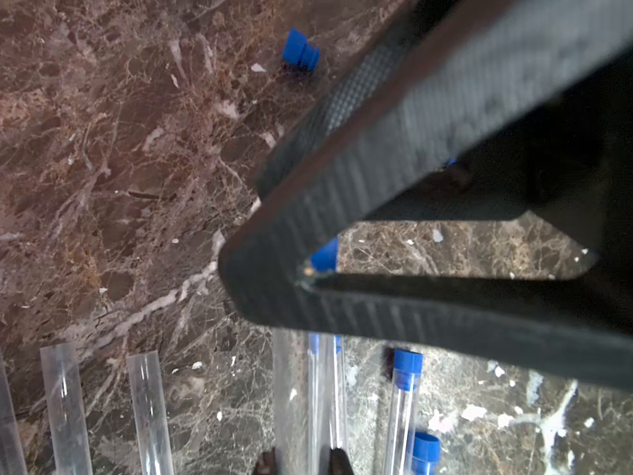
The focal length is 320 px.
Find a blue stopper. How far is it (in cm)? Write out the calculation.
Location: (301, 53)
Edge pixels: (285, 44), (319, 56)
Span in pixels = √((319 - 285)² + (56 - 44)²) = 36 px
Real span ≈ 2.1 cm
Depth = focal length × real span / span in pixels = 320 × 2.1 / 36 = 18.7 cm
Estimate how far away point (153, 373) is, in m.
0.18
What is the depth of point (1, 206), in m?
0.18
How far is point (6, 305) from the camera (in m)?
0.17
